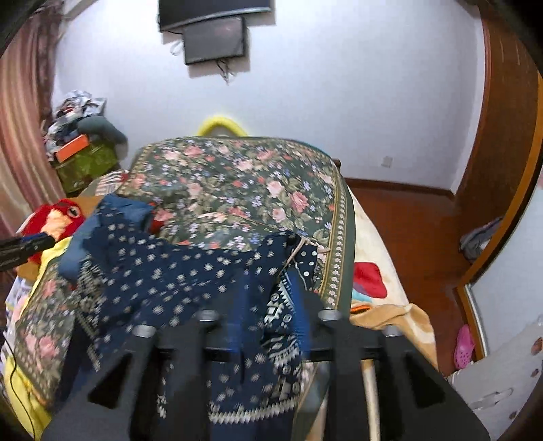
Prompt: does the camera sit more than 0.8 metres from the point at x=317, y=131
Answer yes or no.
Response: yes

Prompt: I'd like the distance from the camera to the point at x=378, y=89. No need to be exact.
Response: 101 centimetres

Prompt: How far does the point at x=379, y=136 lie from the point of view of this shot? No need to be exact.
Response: 124 centimetres

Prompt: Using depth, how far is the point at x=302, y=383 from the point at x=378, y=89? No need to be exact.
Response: 154 centimetres

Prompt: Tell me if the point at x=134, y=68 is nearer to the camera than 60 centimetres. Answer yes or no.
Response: no

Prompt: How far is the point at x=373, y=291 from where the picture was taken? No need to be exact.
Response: 36 centimetres

